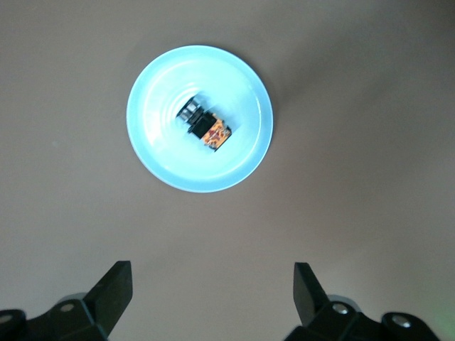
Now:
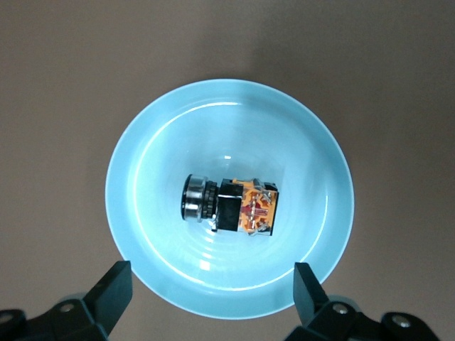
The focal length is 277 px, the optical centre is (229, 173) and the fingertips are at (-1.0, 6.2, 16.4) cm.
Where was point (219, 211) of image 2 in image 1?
[198, 124]
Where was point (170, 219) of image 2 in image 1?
[168, 112]
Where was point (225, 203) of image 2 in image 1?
[203, 122]
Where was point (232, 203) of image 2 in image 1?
[206, 124]
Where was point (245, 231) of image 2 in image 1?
[203, 142]
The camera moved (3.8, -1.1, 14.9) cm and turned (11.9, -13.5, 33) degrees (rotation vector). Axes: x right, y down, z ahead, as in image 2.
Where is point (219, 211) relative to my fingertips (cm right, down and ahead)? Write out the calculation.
In image 1: (198, 124)
Lens distortion: small
Corrected for the turn = (198, 124) rotated by (-11.9, 13.5, -33) degrees = (255, 185)
Parallax in x = 255 − 219 = 36 px
Pixels from centre = 255 − 229 = 26 px
Depth = (focal length × move right − pixels from centre × move ahead) / parallax = (277 × 3.8 − 26 × 14.9) / 36 = (1052.6 − 387.4) / 36 = 665.2 / 36 = 18.5 cm
Right of the camera = (x − centre x) × depth / focal length = (219 − 229) × 18.5 / 277 = -0.7 cm
Down from the camera = (y − centre y) × depth / focal length = (211 − 173) × 18.5 / 277 = 2.5 cm
From the fingertips = (right, down, depth) − fingertips = (-0.7, 2.5, 18.5) − (-1.0, 6.2, 16.4) = (0.3, -3.7, 2.1) cm
If I closed now, would that point be between the fingertips? no
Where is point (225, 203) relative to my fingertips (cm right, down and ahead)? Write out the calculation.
In image 1: (203, 122)
Lens distortion: small
Corrected for the turn = (203, 122) rotated by (-11.9, 13.5, -33) degrees = (258, 181)
Parallax in x = 258 − 225 = 33 px
Pixels from centre = 258 − 229 = 29 px
Depth = (focal length × move right − pixels from centre × move ahead) / parallax = (277 × 3.8 − 29 × 14.9) / 33 = (1052.6 − 432.1) / 33 = 620.5 / 33 = 18.8 cm
Right of the camera = (x − centre x) × depth / focal length = (225 − 229) × 18.8 / 277 = -0.3 cm
Down from the camera = (y − centre y) × depth / focal length = (203 − 173) × 18.8 / 277 = 2.0 cm
From the fingertips = (right, down, depth) − fingertips = (-0.3, 2.0, 18.8) − (-1.0, 6.2, 16.4) = (0.7, -4.2, 2.4) cm
If I closed now, would that point be between the fingertips? no
